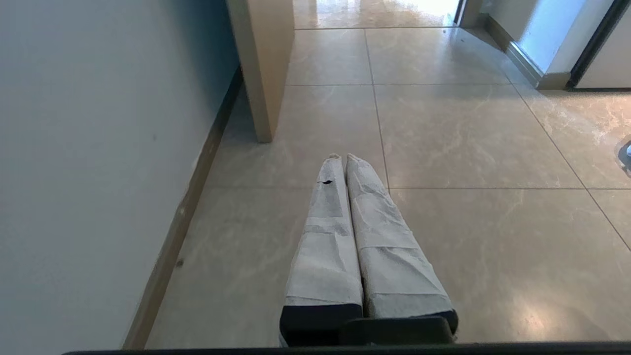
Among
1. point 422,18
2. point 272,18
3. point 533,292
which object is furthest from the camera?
point 422,18

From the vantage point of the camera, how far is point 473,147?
44.00 inches

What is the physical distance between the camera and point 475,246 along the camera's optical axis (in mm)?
853

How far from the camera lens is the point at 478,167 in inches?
41.32

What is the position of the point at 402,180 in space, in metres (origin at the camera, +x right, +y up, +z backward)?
(0.274, 0.010, -1.020)

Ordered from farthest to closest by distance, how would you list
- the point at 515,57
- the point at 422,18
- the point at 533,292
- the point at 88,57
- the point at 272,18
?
the point at 422,18 > the point at 515,57 > the point at 272,18 > the point at 533,292 > the point at 88,57

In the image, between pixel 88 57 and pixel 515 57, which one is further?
pixel 515 57

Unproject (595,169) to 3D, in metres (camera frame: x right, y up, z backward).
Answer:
(0.899, 0.046, -1.025)

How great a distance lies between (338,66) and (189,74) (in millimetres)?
786

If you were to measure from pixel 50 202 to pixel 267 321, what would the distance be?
482 mm

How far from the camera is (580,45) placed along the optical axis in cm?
121.8

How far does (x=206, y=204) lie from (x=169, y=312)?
1.066ft

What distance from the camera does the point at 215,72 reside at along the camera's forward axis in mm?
1166

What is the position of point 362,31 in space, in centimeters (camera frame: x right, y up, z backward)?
(26.5, 85.0, -179.5)

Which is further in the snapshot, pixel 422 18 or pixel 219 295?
pixel 422 18

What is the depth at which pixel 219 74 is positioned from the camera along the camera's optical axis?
3.979 feet

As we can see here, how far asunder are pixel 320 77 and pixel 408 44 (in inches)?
22.13

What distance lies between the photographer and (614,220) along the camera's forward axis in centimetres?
89.4

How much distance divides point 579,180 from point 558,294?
1.443ft

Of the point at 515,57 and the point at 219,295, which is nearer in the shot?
the point at 219,295

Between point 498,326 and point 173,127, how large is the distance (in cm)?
92.4

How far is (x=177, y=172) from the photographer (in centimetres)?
88.4

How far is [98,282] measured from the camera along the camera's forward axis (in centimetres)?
58.3
